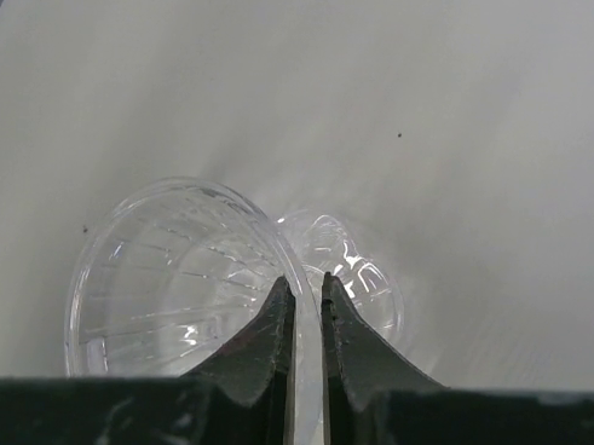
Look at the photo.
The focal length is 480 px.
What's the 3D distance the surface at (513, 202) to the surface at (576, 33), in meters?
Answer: 0.08
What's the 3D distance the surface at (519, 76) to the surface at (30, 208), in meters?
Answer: 0.29
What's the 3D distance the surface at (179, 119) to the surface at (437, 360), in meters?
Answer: 0.19
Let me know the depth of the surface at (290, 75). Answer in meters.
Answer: 0.24
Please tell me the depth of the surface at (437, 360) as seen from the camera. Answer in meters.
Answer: 0.19
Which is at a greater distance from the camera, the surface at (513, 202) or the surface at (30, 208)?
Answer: surface at (30, 208)
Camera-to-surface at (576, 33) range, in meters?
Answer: 0.19
